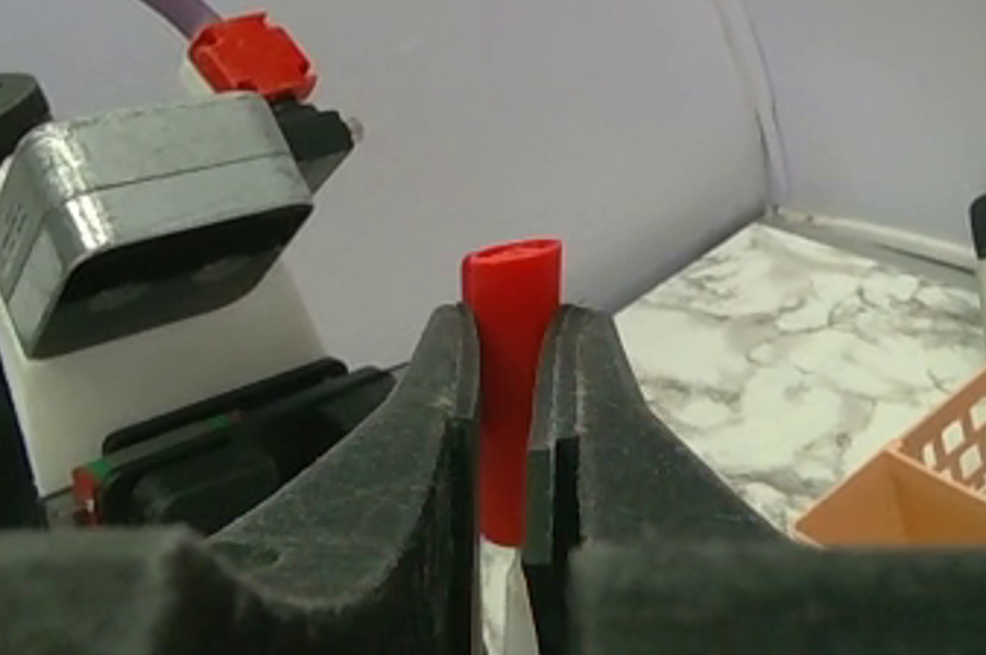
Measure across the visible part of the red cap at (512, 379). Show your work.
Physical size ≈ 3.5 cm
Edge pixels: (512, 244), (512, 545)
Apparent size = 545 − 244 = 301 px
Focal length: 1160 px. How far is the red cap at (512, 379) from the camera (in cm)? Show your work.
Distance = focal length × physical size / apparent size = 1160 × 3.5 / 301 = 13.5 cm
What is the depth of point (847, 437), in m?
0.677
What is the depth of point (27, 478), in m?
0.247
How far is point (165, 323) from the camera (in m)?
0.203
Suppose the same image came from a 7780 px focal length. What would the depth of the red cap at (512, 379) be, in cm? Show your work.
Distance = focal length × physical size / apparent size = 7780 × 3.5 / 301 = 90.5 cm
